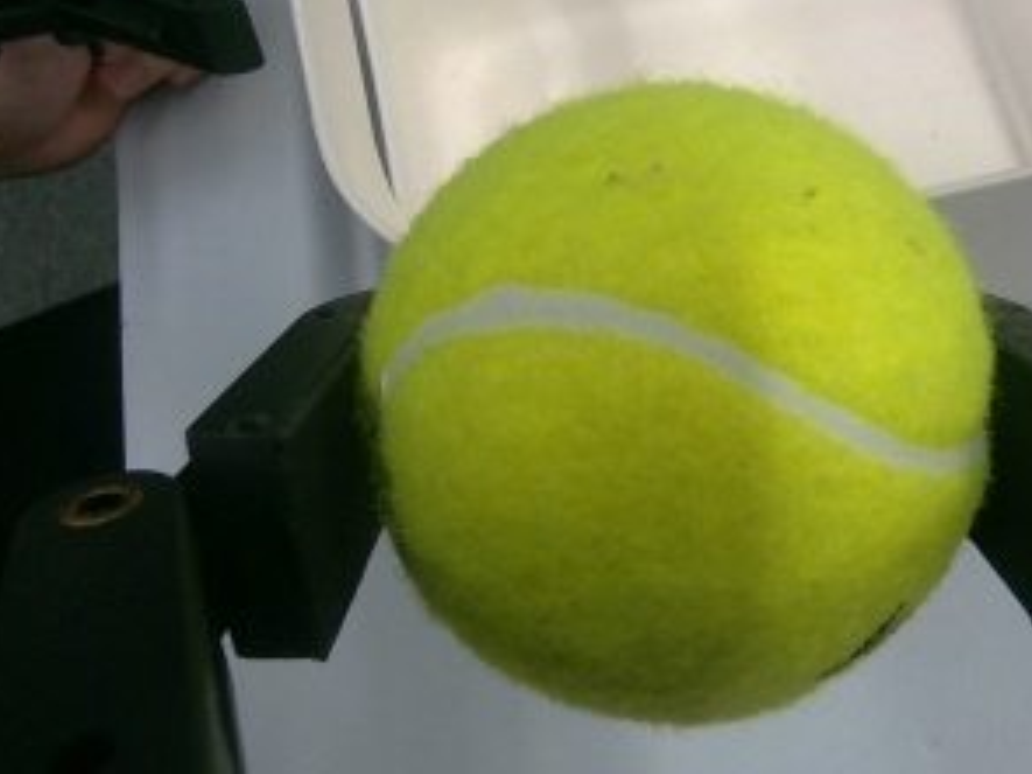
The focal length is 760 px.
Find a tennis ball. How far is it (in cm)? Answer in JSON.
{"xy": [680, 344], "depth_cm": 6.0}
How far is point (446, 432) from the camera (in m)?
0.065
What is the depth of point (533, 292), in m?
0.063
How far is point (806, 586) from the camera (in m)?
0.063
